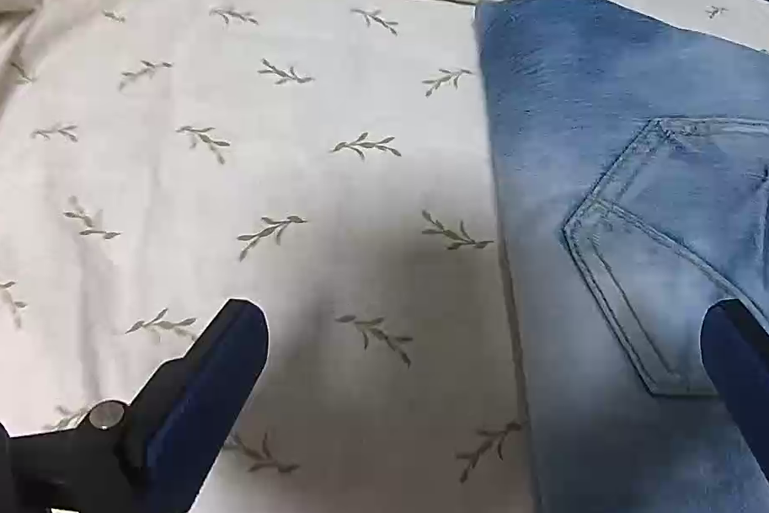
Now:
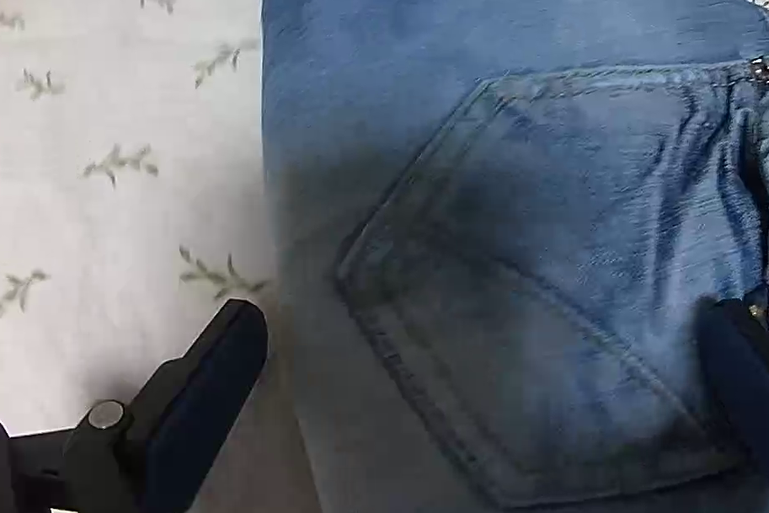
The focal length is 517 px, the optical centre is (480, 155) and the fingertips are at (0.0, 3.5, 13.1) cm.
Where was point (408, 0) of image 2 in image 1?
[599, 57]
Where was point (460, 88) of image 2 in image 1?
[639, 122]
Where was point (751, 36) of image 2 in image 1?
out of view
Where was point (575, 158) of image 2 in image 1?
[712, 174]
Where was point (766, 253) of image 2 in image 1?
out of view
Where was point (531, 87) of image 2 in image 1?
[684, 126]
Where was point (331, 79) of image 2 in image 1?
[550, 105]
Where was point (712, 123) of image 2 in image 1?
out of view
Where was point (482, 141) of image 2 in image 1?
[654, 158]
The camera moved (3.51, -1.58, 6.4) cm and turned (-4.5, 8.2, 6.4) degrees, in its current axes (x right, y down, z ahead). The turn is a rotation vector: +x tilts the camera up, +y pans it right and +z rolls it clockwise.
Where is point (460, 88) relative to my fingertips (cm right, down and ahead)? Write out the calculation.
In image 1: (639, 122)
Lens distortion: too large to triangulate
Estimated depth ≈ 12.7 cm
Right of the camera = (x - centre x) * depth / focal length = (460 - 480) * 12.7 / 517 = -0.5 cm
Down from the camera = (y - centre y) * depth / focal length = (88 - 155) * 12.7 / 517 = -1.6 cm
From the fingertips = (right, down, depth) - fingertips = (-0.5, -1.6, 12.7) - (0.0, 3.5, 13.1) = (-0.5, -5.1, -0.4) cm
Between the fingers? no
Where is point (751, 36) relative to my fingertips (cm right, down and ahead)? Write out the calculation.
In image 1: out of view, so can't triangulate
Estimated depth ≈ 15.7 cm
Right of the camera ≈ 9.3 cm
Down from the camera ≈ -4.1 cm
From the fingertips = (right, down, depth) - fingertips = (9.3, -4.1, 15.7) - (0.0, 3.5, 13.1) = (9.3, -7.6, 2.6) cm
Between the fingers? no
